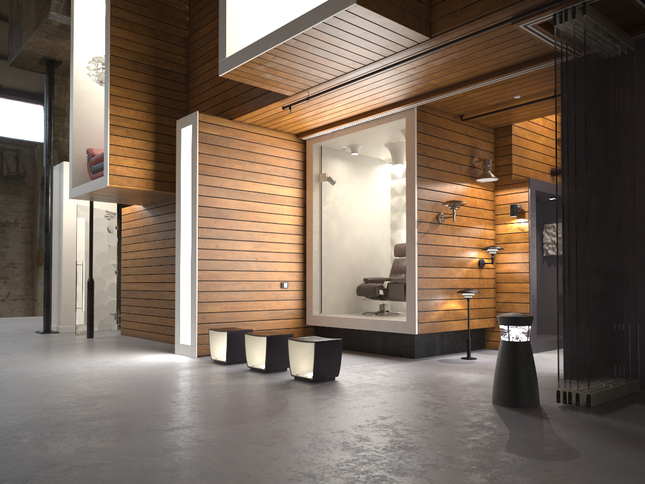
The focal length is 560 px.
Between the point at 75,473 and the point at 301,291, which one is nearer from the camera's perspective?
the point at 75,473

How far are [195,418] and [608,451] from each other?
255cm

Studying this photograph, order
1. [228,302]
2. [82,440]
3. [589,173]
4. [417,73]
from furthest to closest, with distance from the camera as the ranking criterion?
[228,302], [417,73], [589,173], [82,440]

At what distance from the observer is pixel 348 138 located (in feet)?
25.3

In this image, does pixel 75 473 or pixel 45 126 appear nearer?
pixel 75 473

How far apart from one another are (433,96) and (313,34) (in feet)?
6.33

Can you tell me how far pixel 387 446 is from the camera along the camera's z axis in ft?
10.4

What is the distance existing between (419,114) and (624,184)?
275 centimetres

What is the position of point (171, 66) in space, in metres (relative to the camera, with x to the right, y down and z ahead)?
(-2.18, -2.94, 8.05)

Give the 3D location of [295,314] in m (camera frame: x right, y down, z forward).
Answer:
(-0.38, 0.63, 7.98)

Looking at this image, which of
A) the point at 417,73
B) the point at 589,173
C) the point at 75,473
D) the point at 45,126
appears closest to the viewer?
the point at 75,473

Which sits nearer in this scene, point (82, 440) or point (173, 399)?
point (82, 440)

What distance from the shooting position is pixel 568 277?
4171 mm

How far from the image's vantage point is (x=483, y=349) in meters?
7.79

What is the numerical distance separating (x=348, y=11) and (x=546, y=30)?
5.42 ft

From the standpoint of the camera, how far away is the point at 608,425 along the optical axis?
3626 mm

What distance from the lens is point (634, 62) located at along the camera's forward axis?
4.73 meters

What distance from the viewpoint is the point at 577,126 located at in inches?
164

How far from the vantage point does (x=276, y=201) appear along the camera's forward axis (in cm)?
779

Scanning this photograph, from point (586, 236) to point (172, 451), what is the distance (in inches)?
125

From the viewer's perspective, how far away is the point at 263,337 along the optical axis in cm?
612

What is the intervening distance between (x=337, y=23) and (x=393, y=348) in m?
3.98

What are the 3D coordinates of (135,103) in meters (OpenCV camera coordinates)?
(-2.58, -2.29, 7.68)
